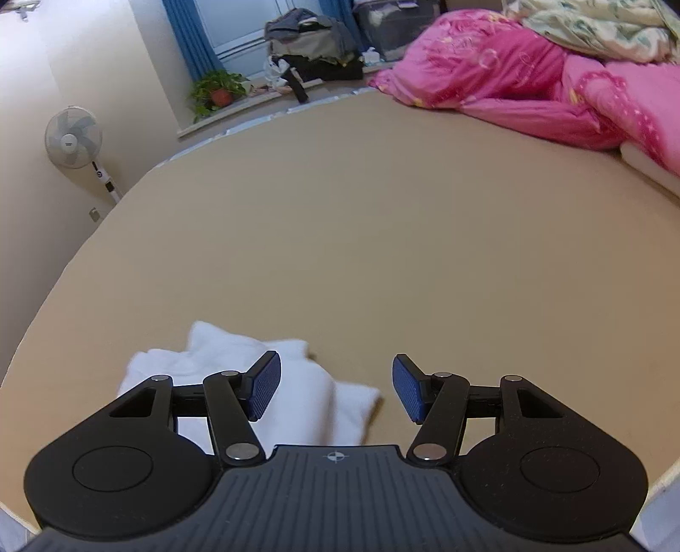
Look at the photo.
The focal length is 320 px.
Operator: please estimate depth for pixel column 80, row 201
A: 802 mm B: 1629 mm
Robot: B
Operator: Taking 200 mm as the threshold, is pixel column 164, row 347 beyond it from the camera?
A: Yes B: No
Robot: A
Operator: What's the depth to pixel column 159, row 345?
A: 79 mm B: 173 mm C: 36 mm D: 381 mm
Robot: D
